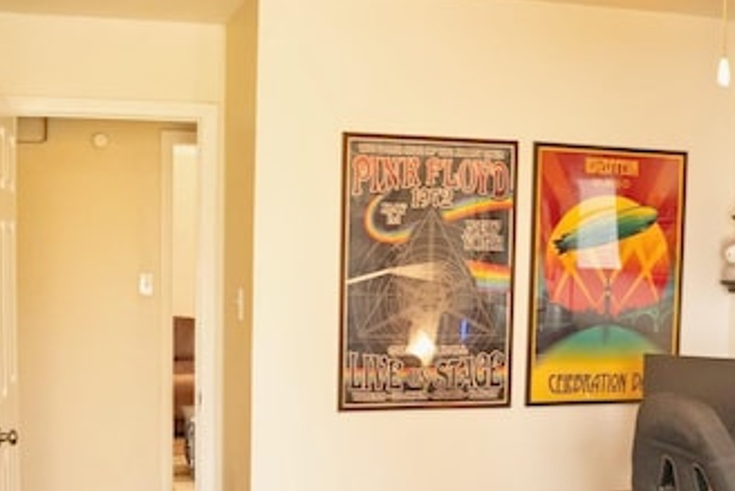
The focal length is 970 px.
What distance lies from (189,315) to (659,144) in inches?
201

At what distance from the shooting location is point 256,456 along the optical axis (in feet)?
10.9

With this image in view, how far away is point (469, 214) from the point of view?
3.53 meters

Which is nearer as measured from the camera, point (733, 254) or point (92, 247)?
point (733, 254)

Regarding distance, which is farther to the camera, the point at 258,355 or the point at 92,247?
the point at 92,247

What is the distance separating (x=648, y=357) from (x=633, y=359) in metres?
0.37

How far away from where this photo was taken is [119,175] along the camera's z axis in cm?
499

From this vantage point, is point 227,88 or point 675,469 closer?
point 675,469

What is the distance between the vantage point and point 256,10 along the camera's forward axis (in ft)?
11.0

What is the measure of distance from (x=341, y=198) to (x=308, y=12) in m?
0.63

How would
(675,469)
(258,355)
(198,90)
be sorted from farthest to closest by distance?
(198,90), (258,355), (675,469)

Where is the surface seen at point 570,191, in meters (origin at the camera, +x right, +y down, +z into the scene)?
(0.75, -0.19, 3.65)

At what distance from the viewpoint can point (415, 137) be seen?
11.4 feet

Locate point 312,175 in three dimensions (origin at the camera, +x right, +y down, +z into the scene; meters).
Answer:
(-0.19, -0.24, 3.37)

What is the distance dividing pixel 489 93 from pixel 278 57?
0.78 meters

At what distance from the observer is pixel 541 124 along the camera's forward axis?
3622 mm

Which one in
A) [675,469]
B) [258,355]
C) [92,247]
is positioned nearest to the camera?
[675,469]

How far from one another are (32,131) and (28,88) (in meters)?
1.14

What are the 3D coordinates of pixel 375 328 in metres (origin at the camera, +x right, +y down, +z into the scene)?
(0.03, 0.30, 3.43)

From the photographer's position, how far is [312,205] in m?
3.37

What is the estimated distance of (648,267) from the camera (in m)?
3.76

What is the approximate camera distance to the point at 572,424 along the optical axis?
144 inches

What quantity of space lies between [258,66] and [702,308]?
6.40ft
